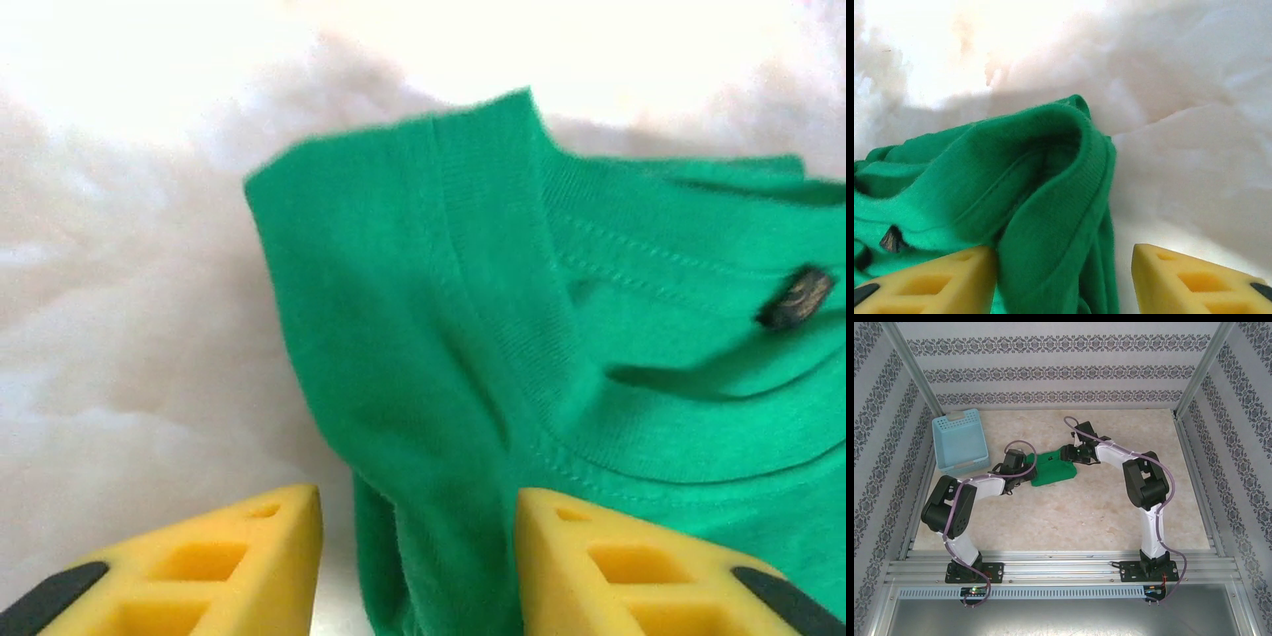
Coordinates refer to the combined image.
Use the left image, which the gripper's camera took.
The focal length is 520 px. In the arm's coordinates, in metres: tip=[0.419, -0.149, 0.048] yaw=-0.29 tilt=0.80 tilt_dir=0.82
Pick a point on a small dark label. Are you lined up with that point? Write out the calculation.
Small dark label: at (796, 296)
Spot straight below the gripper: (416, 512)
Error right in the image ≈ 0.090 m
Error up in the image ≈ 0.047 m
Image right, in the arm's axes = (cos(yaw), sin(yaw)) = (cos(-0.29), sin(-0.29)) = (0.958, -0.286)
Image up, in the arm's axes = (-sin(yaw), cos(yaw)) = (0.286, 0.958)
Move = error right × image right + error up × image up = 0.090 × (0.958, -0.286) + 0.047 × (0.286, 0.958) = (0.100, 0.019) m
New position = tip + move = (0.419, -0.149) + (0.100, 0.019) = (0.519, -0.130) m
Length of the move = √(0.100² + 0.019²) = 0.102 m
Lined up (within 0.02 m)? 0.102 ≥ 0.02, so no
